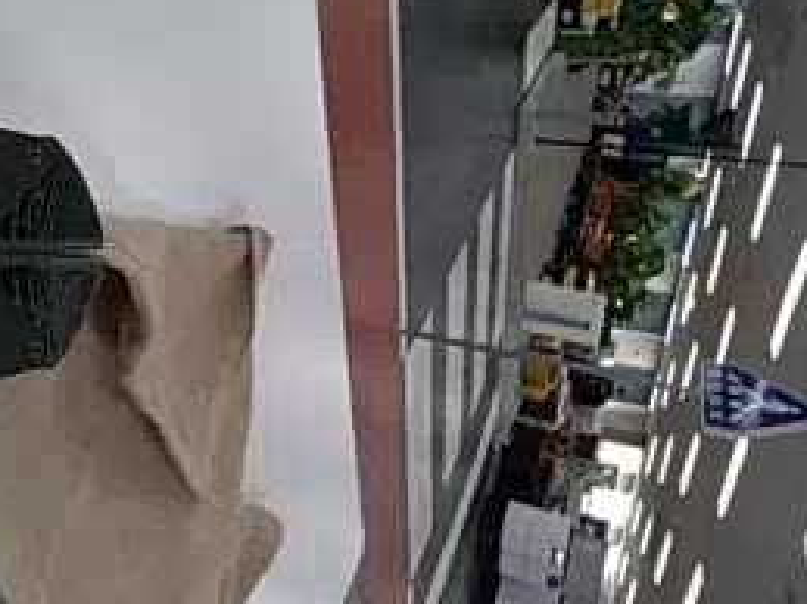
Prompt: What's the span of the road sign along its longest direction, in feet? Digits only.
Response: 1.4

